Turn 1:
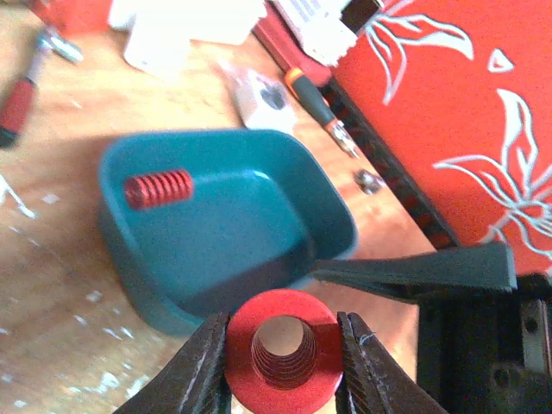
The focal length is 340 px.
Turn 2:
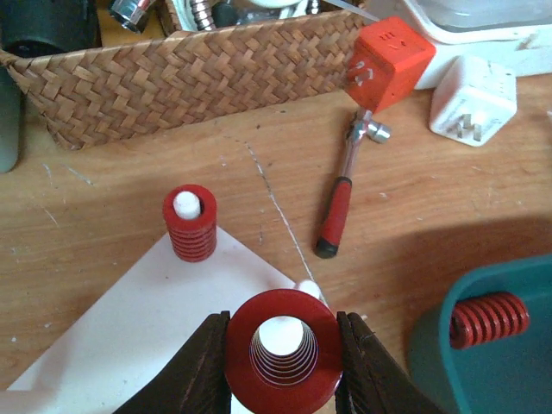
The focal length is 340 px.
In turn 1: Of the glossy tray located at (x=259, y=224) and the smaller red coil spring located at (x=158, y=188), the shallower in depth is the smaller red coil spring.
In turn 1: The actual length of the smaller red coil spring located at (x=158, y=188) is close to 0.059 m.
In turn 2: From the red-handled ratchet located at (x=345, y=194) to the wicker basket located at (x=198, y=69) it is 0.144 m.
